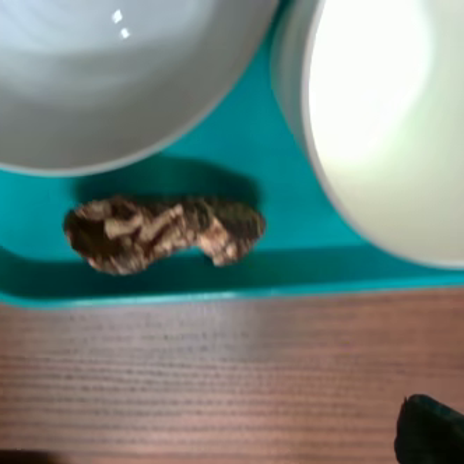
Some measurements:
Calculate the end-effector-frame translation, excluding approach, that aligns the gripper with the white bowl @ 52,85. Left 4.3 cm; up 5.6 cm
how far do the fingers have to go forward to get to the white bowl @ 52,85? 9.1 cm
